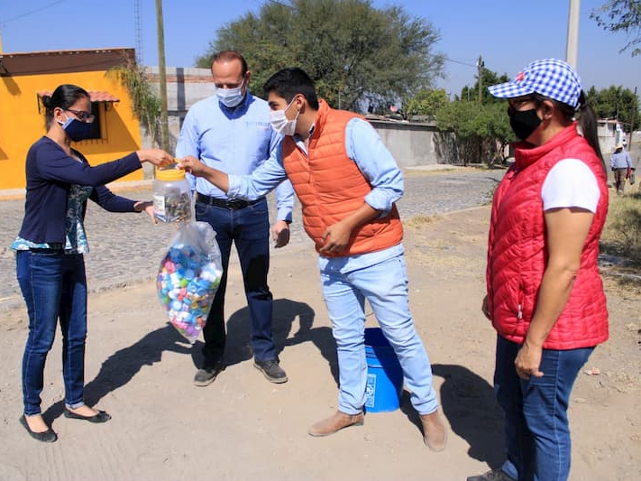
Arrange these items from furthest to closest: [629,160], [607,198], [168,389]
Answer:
[629,160] → [168,389] → [607,198]

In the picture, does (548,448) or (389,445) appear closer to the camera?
(548,448)

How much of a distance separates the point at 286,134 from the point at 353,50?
1331 inches

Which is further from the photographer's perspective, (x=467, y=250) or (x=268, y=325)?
(x=467, y=250)

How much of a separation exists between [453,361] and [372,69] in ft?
107

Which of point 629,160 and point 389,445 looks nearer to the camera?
point 389,445

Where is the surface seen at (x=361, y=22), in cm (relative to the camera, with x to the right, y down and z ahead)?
(247, -1301, 3451)

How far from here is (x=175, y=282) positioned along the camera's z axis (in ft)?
12.6

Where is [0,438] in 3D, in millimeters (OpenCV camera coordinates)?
(-1977, 1220, 3519)

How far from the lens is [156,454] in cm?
337

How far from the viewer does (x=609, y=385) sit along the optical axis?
4.16 meters

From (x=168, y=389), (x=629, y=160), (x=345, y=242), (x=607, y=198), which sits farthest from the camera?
(x=629, y=160)

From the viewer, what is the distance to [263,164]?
12.5ft

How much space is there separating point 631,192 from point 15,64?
64.6 feet

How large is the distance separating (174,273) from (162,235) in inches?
261

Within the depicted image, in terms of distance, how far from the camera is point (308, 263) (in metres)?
7.83

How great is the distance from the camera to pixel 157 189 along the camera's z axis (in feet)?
11.6

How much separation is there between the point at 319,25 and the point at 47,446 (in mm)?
34039

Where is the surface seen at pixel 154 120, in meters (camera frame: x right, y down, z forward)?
(-5.96, -4.31, 20.60)

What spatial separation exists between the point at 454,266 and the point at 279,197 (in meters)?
3.99

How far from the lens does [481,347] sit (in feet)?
15.9

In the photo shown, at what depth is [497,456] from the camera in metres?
3.30

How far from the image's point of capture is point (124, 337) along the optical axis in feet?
16.8
